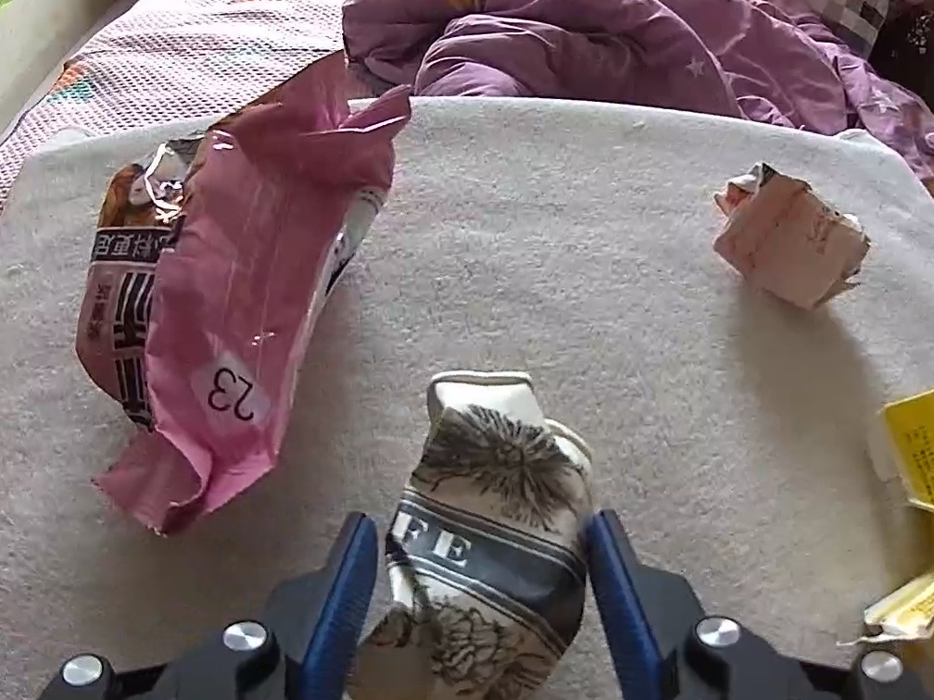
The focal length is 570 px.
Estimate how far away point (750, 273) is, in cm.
21.1
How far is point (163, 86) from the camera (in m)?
0.685
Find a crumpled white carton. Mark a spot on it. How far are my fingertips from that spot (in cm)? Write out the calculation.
Where the fingertips would meet: at (483, 531), depth ≈ 13.1 cm
Crumpled white carton: at (485, 570), depth ≈ 10.3 cm
Ahead = object depth - fingertip depth = 10.3 - 13.1 = -2.8 cm
Right of the fingertips ≈ 0.1 cm
Down from the fingertips ≈ 0.0 cm
Distance = sqrt(ahead^2 + right^2 + down^2) = sqrt((-2.8)^2 + 0.1^2 + 0.0^2) = 2.8 cm
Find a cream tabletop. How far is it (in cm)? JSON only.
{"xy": [675, 377], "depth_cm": 18.3}
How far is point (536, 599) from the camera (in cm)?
10.2
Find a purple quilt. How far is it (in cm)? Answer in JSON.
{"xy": [583, 24], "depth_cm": 61.2}
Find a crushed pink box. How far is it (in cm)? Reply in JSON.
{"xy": [790, 240], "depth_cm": 20.0}
